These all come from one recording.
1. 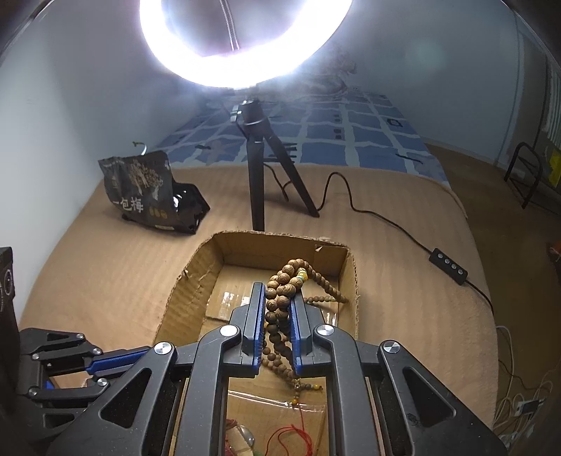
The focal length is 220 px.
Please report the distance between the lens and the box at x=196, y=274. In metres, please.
0.233 metres

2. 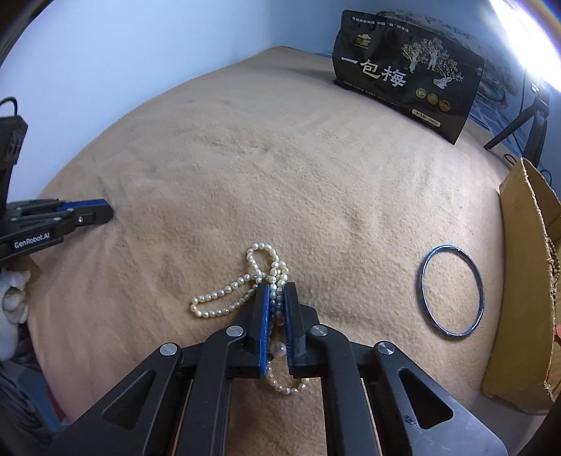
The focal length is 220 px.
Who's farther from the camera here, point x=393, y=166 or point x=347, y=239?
point x=393, y=166

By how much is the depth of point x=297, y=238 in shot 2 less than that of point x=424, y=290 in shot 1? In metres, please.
0.089 metres

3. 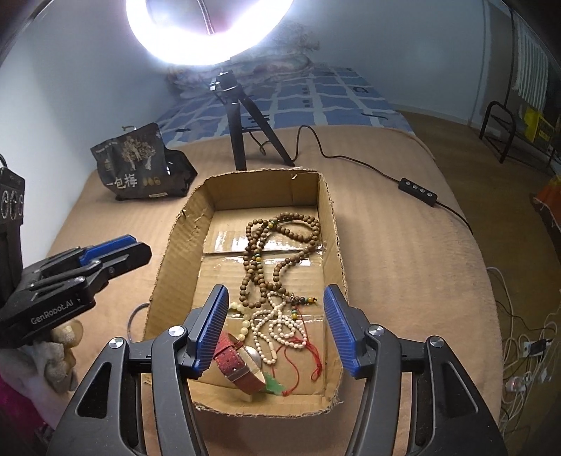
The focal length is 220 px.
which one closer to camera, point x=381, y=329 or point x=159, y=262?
point x=381, y=329

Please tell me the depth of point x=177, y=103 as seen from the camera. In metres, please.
0.920 metres

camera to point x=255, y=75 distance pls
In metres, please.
0.823 metres

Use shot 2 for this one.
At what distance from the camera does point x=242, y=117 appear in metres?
0.228 metres

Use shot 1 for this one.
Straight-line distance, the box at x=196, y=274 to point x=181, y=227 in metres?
0.129 metres

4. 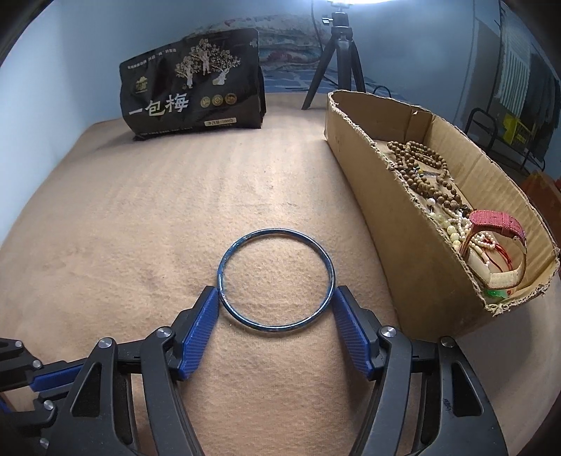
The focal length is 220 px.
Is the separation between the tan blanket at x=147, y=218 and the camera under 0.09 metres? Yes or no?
no

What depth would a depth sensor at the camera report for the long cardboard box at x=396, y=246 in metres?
0.105 metres

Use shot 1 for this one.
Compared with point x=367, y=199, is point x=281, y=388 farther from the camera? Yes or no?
no

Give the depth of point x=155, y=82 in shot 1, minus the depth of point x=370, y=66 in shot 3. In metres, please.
-0.399 metres

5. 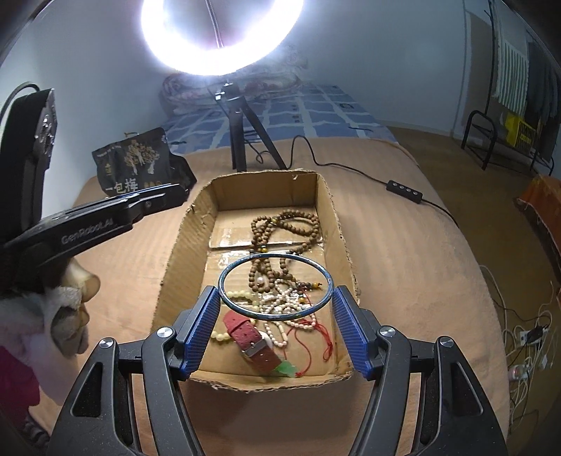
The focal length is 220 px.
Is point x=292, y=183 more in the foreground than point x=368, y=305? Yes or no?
no

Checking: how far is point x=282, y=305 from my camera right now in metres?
0.220 metres

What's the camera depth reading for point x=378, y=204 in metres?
0.323 metres

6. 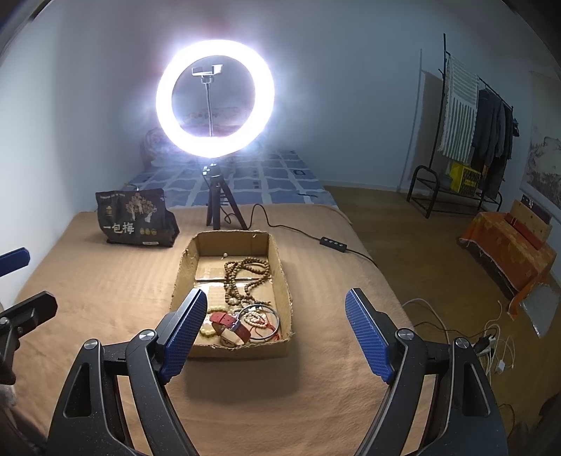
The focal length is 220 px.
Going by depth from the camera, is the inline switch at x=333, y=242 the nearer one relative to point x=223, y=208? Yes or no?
yes

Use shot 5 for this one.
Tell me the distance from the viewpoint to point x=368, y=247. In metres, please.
0.269 metres

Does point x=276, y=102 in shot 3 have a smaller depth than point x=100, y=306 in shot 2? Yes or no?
no

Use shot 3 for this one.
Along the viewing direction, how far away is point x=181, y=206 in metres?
0.354 metres

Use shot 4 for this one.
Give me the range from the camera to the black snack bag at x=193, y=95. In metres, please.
0.246 metres

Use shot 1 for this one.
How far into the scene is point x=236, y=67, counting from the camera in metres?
0.170 metres

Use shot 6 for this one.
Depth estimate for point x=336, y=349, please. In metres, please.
0.299 metres

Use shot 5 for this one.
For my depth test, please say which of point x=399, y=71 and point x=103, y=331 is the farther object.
point x=399, y=71

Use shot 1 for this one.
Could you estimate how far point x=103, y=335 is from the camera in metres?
0.222 metres

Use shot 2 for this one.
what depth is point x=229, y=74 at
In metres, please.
0.335 metres

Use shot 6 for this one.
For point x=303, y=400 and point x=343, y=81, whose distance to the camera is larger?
point x=343, y=81

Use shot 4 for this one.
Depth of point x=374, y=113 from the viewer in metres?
0.222 metres

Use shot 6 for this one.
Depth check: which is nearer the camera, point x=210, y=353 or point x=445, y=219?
point x=210, y=353

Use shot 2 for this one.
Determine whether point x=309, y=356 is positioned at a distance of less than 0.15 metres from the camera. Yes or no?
yes

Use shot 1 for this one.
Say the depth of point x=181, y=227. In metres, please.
0.329 metres

